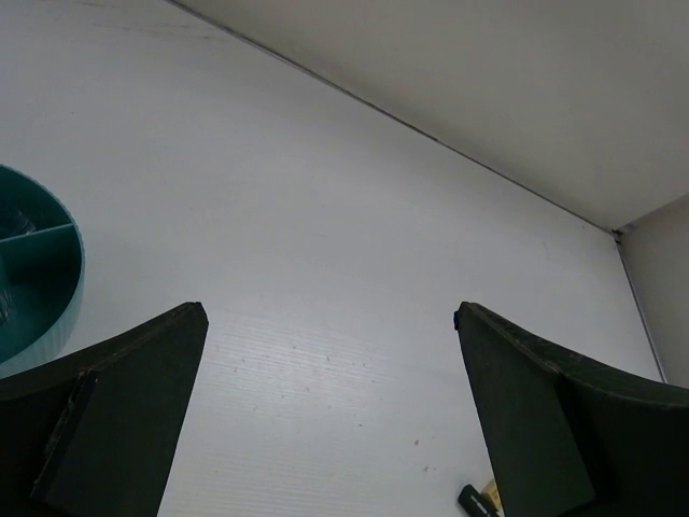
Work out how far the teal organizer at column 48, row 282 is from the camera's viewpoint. 31.9 centimeters
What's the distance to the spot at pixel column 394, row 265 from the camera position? 54.0 centimeters
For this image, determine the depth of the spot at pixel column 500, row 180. 77.6 centimeters
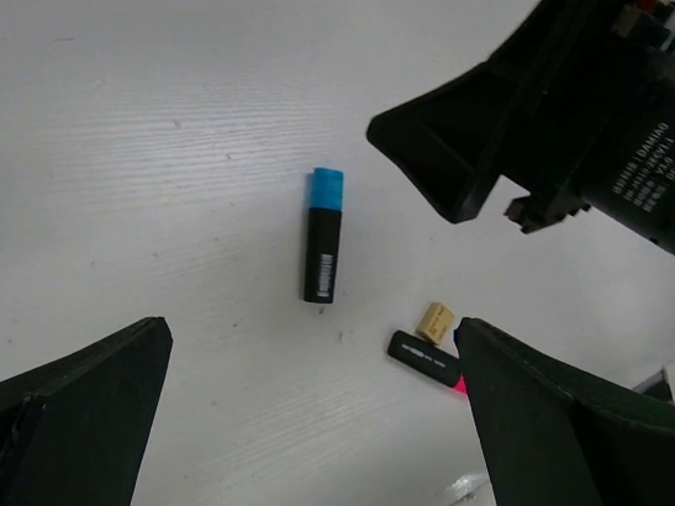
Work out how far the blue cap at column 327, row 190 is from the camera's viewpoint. 37.5 centimeters
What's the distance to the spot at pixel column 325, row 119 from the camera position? 39.8 centimeters
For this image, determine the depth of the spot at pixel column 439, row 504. 42.2 centimeters
